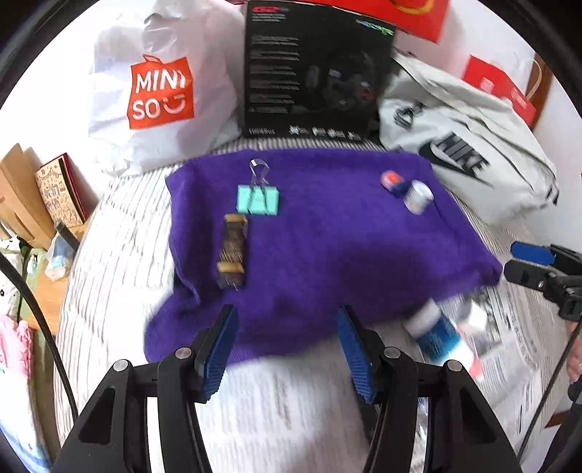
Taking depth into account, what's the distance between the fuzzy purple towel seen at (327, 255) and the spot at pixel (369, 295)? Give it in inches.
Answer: 2.2 inches
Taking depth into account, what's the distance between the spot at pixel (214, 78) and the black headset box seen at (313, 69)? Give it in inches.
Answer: 5.4 inches
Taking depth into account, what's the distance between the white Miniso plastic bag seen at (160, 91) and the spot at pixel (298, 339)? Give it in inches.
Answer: 11.2 inches
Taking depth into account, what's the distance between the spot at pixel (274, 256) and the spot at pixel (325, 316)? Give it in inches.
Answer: 2.8 inches
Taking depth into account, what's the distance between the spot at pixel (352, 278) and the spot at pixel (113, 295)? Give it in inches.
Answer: 9.4 inches
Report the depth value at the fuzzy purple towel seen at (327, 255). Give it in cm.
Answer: 21.2 centimeters
